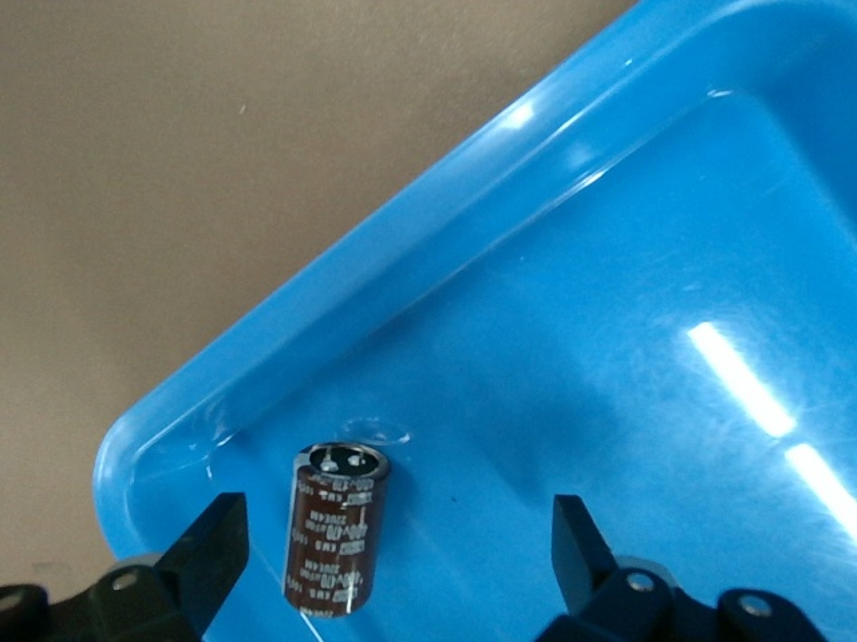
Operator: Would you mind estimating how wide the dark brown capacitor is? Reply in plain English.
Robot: About 3 cm across.
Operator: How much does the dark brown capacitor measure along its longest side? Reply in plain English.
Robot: It's 5 cm long.
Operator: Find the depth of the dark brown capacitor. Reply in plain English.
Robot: Looks like 15 cm.
